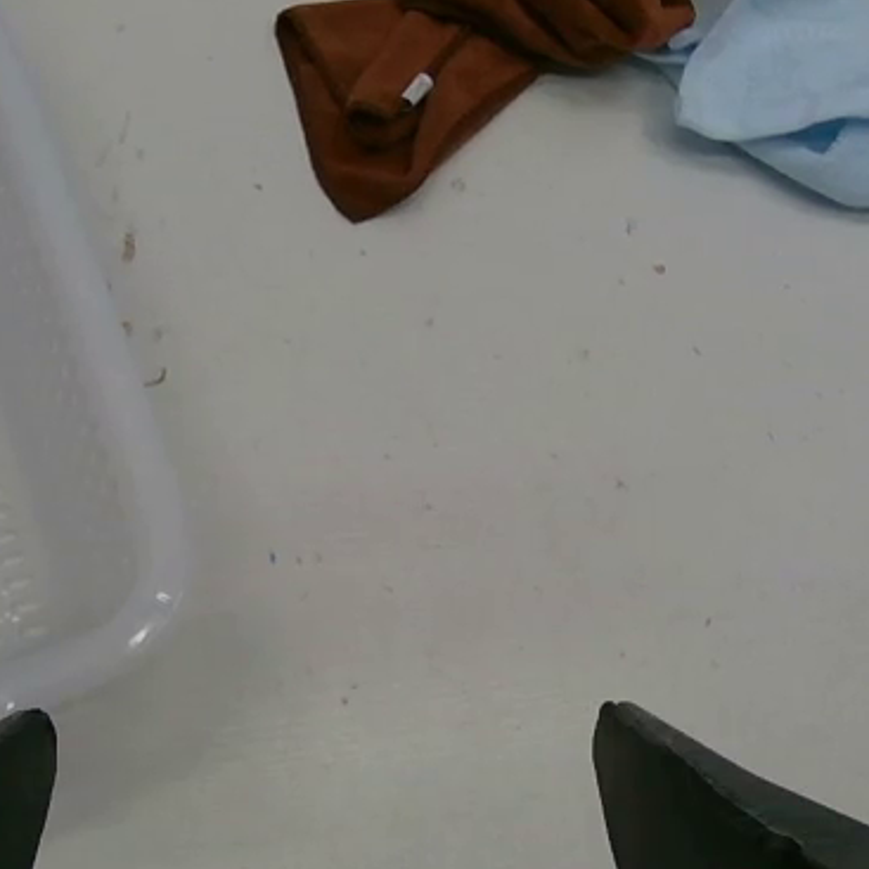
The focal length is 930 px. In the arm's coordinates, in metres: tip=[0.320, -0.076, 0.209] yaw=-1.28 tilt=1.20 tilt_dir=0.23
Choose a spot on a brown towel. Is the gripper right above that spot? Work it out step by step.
Brown towel: at (432, 76)
Spot straight below the gripper: (251, 824)
Error right in the picture ≈ 0.068 m
Error up in the picture ≈ 0.348 m
Picture right, in the arm's axes = (cos(yaw), sin(yaw)) = (cos(-1.28), sin(-1.28)) = (0.287, -0.958)
Picture up, in the arm's axes = (-sin(yaw), cos(yaw)) = (0.958, 0.287)
Move = error right × picture right + error up × picture up = 0.068 × (0.287, -0.958) + 0.348 × (0.958, 0.287) = (0.353, 0.035) m
Goal = tip + move = (0.320, -0.076) + (0.353, 0.035) = (0.673, -0.041) m
Length of the move = √(0.353² + 0.035²) = 0.355 m
Lined up (within 0.02 m)? 0.355 ≥ 0.02, so no
